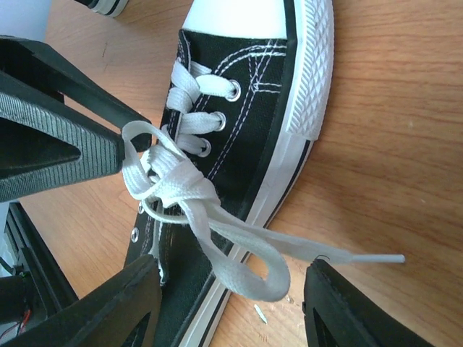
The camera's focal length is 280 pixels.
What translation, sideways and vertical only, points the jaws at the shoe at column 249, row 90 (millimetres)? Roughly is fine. right: 6 mm, then up: 51 mm
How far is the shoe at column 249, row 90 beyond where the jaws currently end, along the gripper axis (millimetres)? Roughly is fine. 54 mm
